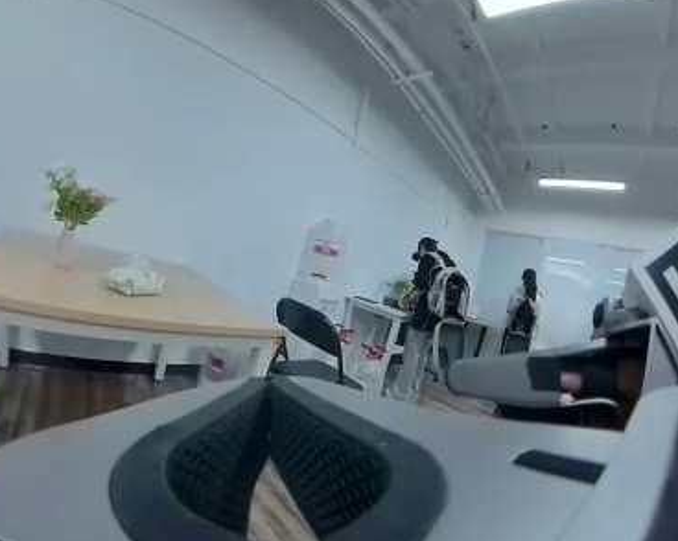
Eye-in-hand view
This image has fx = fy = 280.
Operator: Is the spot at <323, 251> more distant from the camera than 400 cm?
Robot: No
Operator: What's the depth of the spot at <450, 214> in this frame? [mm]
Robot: 4415 mm
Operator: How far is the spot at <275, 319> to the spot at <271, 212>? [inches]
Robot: 32.8 in
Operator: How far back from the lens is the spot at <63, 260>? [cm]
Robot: 58.9 cm
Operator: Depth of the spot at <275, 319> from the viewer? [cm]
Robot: 212.6 cm
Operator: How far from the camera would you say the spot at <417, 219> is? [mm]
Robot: 3586 mm
